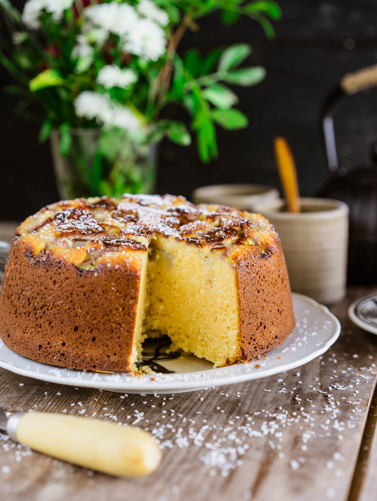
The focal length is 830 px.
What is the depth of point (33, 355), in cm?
58.0
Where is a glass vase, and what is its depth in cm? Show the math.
Pixel: (101, 163)
Opposite edges: (52, 157), (155, 168)
Size in pixels = √((155 − 52)² + (168 − 157)²) = 104 px
Real size ≈ 9.8 cm
Depth = focal length × real size / size in pixels = 830 × 9.8 / 104 = 78.2 cm
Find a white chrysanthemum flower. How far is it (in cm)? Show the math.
Pixel: (106, 111)
Opposite edges: (76, 98), (141, 127)
Size in pixels = √((141 − 76)² + (127 − 98)²) = 71 px
Real size ≈ 6.3 cm
Depth = focal length × real size / size in pixels = 830 × 6.3 / 71 = 73.6 cm
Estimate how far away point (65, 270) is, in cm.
57.0
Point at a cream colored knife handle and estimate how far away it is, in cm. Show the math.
Pixel: (87, 442)
Opposite edges: (7, 424), (160, 459)
Size in pixels = √((160 − 7)² + (459 − 424)²) = 157 px
Real size ≈ 9.3 cm
Depth = focal length × real size / size in pixels = 830 × 9.3 / 157 = 49.2 cm
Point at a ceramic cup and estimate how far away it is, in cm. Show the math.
Pixel: (313, 245)
Opposite edges: (301, 199), (333, 302)
Size in pixels = √((333 − 301)² + (302 − 199)²) = 108 px
Real size ≈ 9.8 cm
Depth = focal length × real size / size in pixels = 830 × 9.8 / 108 = 75.3 cm
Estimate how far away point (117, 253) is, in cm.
56.9
